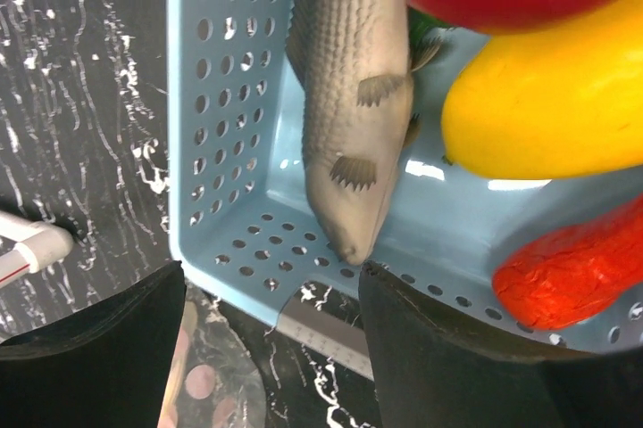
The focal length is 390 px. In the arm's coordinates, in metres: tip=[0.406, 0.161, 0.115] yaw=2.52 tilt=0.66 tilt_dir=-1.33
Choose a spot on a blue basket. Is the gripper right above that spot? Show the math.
Blue basket: at (247, 240)
Where the gripper would land: (323, 216)
Gap right in the image ≈ -0.043 m
Gap up in the image ≈ -0.024 m
Image right, in the arm's axes = (cos(yaw), sin(yaw)) = (cos(2.52), sin(2.52)) = (-0.813, 0.582)
Image up, in the arm's axes = (-sin(yaw), cos(yaw)) = (-0.582, -0.813)
Move = gap right × image right + gap up × image up = -0.043 × (-0.813, 0.582) + (-0.024) × (-0.582, -0.813) = (0.049, -0.006) m
Goal = tip + move = (0.406, 0.161) + (0.049, -0.006) = (0.455, 0.155) m
Distance to move = √(0.049² + (-0.006)²) = 0.049 m
Lined up (within 0.02 m)? 0.049 ≥ 0.02, so no
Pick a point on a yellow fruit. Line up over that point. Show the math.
Yellow fruit: at (546, 118)
Where the gripper would land: (323, 216)
Gap right in the image ≈ 0.078 m
Gap up in the image ≈ 0.058 m
Image right, in the arm's axes = (cos(yaw), sin(yaw)) = (cos(2.52), sin(2.52)) = (-0.813, 0.582)
Image up, in the arm's axes = (-sin(yaw), cos(yaw)) = (-0.582, -0.813)
Move = gap right × image right + gap up × image up = 0.078 × (-0.813, 0.582) + 0.058 × (-0.582, -0.813) = (-0.097, -0.002) m
Goal = tip + move = (0.406, 0.161) + (-0.097, -0.002) = (0.309, 0.159) m
Distance to move = √((-0.097)² + (-0.002)²) = 0.097 m
Lined up before the move (within 0.02 m)? 0.097 ≥ 0.02, so no
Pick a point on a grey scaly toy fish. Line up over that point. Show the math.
Grey scaly toy fish: at (354, 62)
Where the gripper would land: (323, 216)
Gap right in the image ≈ 0.010 m
Gap up in the image ≈ 0.071 m
Image right, in the arm's axes = (cos(yaw), sin(yaw)) = (cos(2.52), sin(2.52)) = (-0.813, 0.582)
Image up, in the arm's axes = (-sin(yaw), cos(yaw)) = (-0.582, -0.813)
Move = gap right × image right + gap up × image up = 0.010 × (-0.813, 0.582) + 0.071 × (-0.582, -0.813) = (-0.049, -0.052) m
Goal = tip + move = (0.406, 0.161) + (-0.049, -0.052) = (0.357, 0.109) m
Distance to move = √((-0.049)² + (-0.052)²) = 0.071 m
Lined up before the move (within 0.02 m)? 0.071 ≥ 0.02, so no
